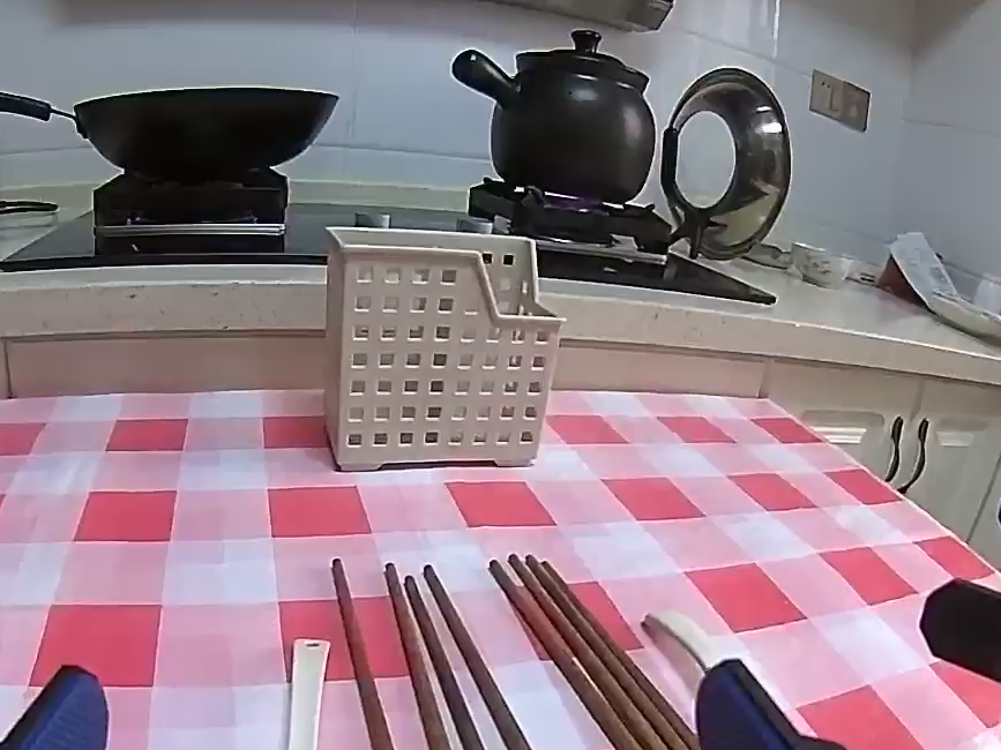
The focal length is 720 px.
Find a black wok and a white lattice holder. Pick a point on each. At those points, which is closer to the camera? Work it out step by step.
Black wok: at (177, 132), depth: about 63.7 cm
White lattice holder: at (440, 329), depth: about 43.5 cm
Depths: 43.5 < 63.7
Answer: white lattice holder
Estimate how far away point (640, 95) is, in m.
0.751
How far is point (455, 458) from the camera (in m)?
0.478
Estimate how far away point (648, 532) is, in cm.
42.3
